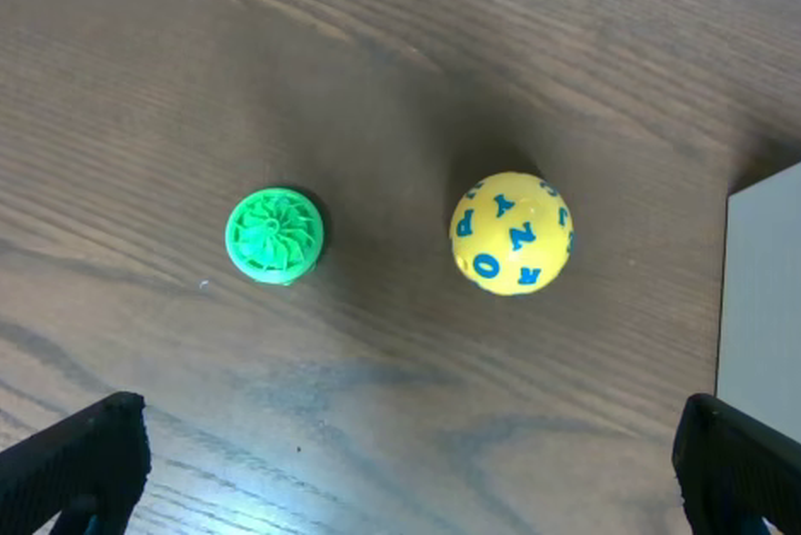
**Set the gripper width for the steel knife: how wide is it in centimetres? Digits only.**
not in the image

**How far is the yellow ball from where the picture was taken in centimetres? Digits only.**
26.9

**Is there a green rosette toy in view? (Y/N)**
Y

